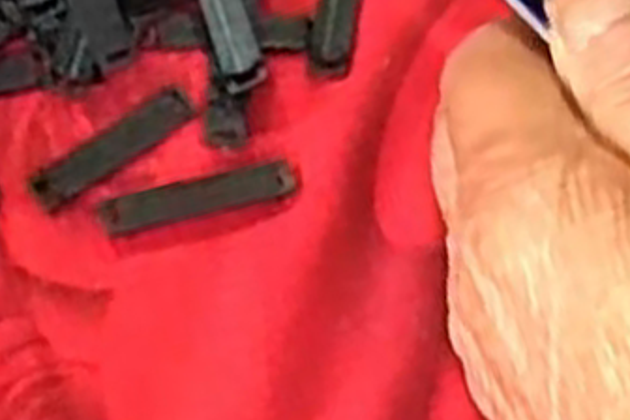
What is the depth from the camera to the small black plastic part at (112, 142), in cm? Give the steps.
Edges: (37, 198), (187, 99)
Actual size across the line of sight ≈ 4.3 cm
Size in pixels = √((187 - 37)² + (198 - 99)²) = 180 px
Focal length ≈ 1450 px
Distance = focal length · actual size / size in pixels = 1450 · 4.3 / 180 = 34.6 cm
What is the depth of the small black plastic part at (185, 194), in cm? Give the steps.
Edges: (101, 220), (296, 176)
Actual size across the line of sight ≈ 4.8 cm
Size in pixels = √((296 - 101)² + (220 - 176)²) = 200 px
Distance = focal length · actual size / size in pixels = 1450 · 4.8 / 200 = 34.8 cm
